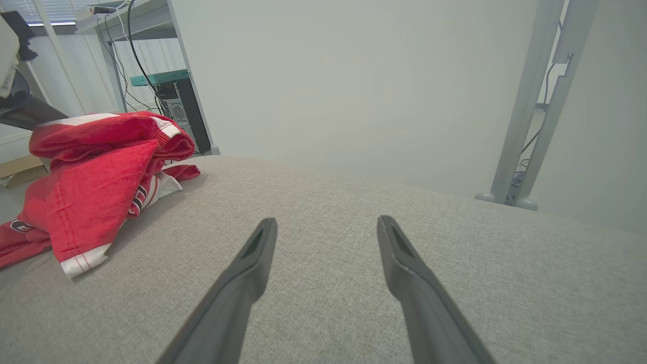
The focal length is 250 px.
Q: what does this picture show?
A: a gripper's two fingers point out over a light speckled surface, with a crumpled red and white piece of fabric off to the left.
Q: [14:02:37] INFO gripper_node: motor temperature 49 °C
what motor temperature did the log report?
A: 49 °C
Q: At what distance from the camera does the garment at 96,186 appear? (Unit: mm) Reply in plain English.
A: About 239 mm from the camera.
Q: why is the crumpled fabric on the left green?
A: it's not green, it's red with white parts
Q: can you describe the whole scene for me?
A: two dark gripper fingers reach in from the bottom over a pale, speckled surface. a bunched-up red and white cloth item lies on the left, and plain whitish panels stand behind. there are some cables and equipment in the back left, and a metal frame post on the right.
